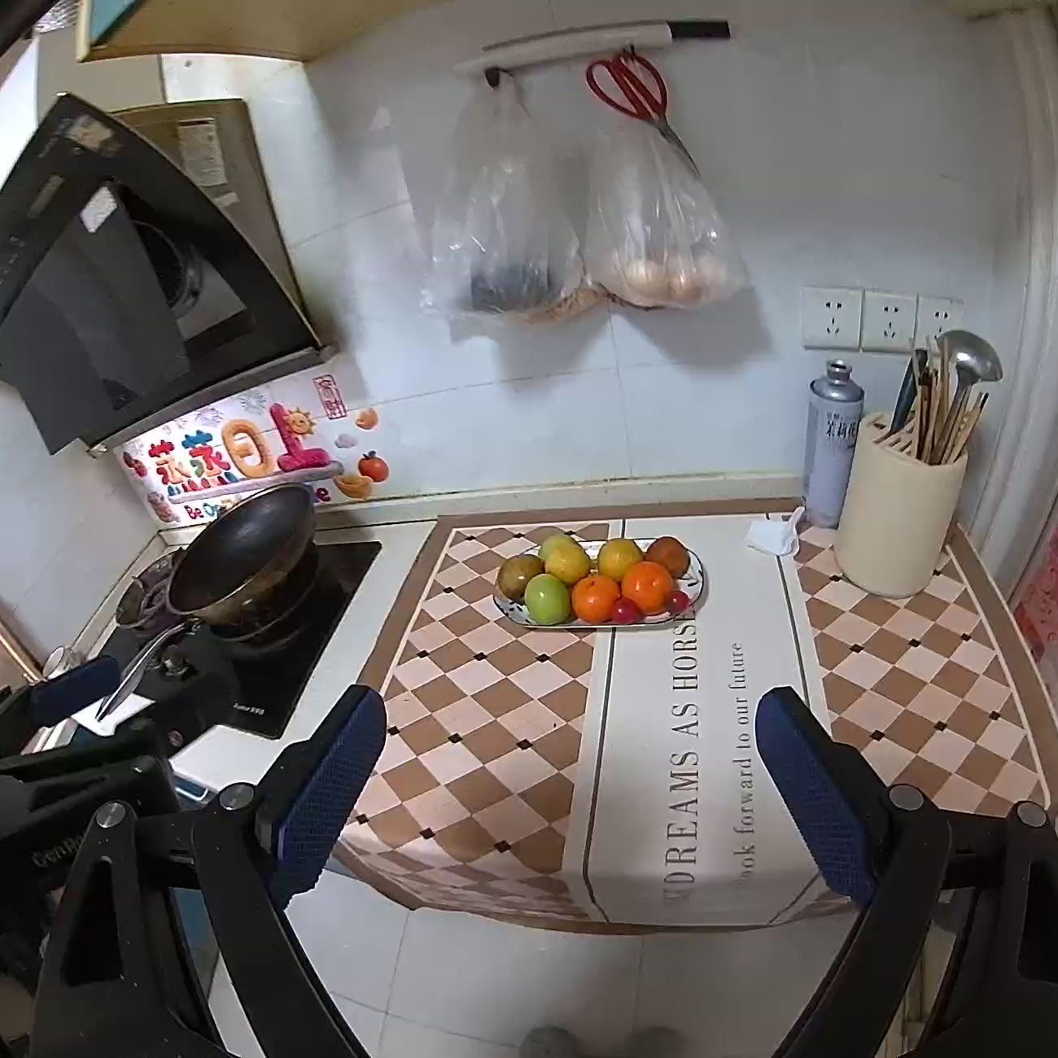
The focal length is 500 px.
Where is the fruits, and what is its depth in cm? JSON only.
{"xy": [601, 583], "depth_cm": 60.1}
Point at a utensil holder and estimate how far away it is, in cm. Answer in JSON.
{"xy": [894, 530], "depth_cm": 50.5}
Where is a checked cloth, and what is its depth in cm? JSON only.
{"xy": [482, 717], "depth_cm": 54.9}
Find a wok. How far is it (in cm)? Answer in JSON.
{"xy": [242, 550], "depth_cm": 76.3}
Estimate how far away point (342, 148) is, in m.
0.456
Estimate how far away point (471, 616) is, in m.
0.675
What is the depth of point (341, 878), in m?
1.065
